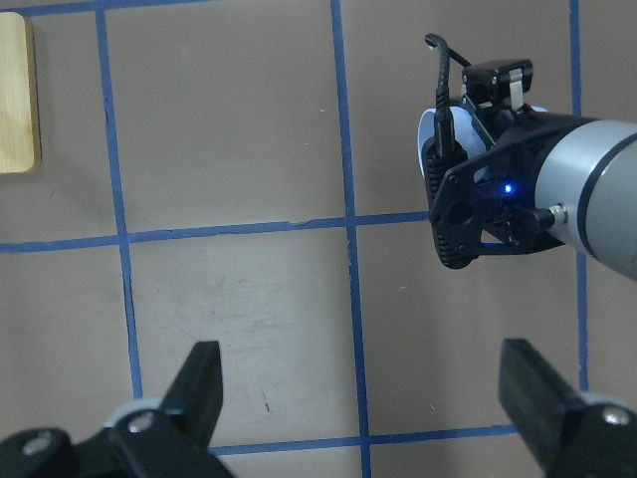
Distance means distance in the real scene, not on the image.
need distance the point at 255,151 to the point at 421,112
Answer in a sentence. That's roughly 17.5 cm.
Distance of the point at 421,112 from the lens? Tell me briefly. About 47.6 cm.
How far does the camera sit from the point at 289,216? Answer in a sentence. The point at 289,216 sits about 48.3 cm away.
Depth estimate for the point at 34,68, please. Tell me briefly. 47.1 cm from the camera.
